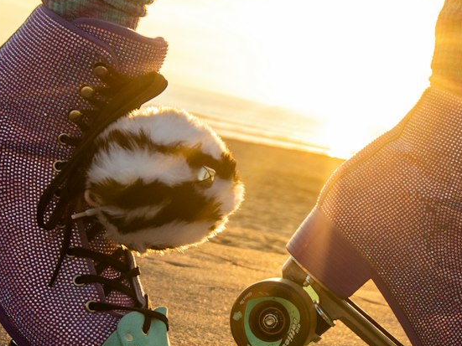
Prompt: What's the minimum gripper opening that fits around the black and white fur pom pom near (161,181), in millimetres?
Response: Something like 100 millimetres.

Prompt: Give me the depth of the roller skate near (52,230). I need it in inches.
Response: Roughly 22.8 inches from the viewpoint.

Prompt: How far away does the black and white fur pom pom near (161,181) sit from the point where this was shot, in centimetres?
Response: Close to 55.1 centimetres.

